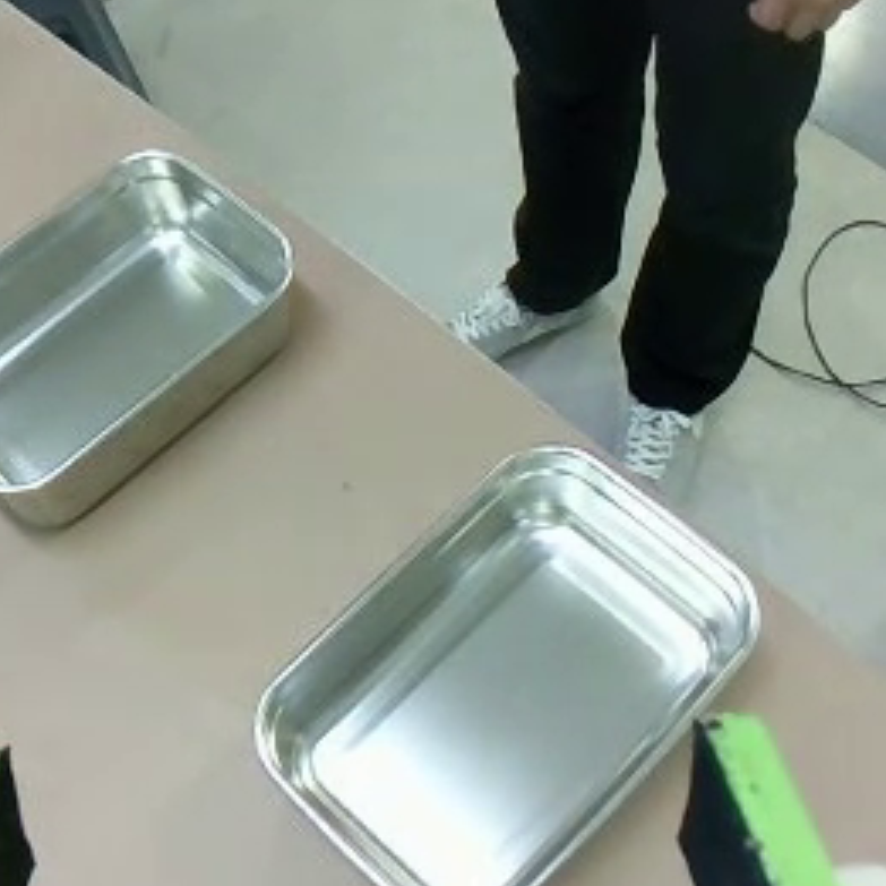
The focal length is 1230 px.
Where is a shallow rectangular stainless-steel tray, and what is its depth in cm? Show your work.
Location: (487, 704)
Endpoints: (342, 848), (671, 519)
Size in the image = √((671 − 342)² + (848 − 519)²) = 465 px
Real size ≈ 18.7 cm
Depth = focal length × real size ÷ size in the image = 1230 × 18.7 ÷ 465 = 49.5 cm
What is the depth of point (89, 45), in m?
1.676
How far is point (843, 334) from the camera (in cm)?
157.9
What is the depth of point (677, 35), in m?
0.990
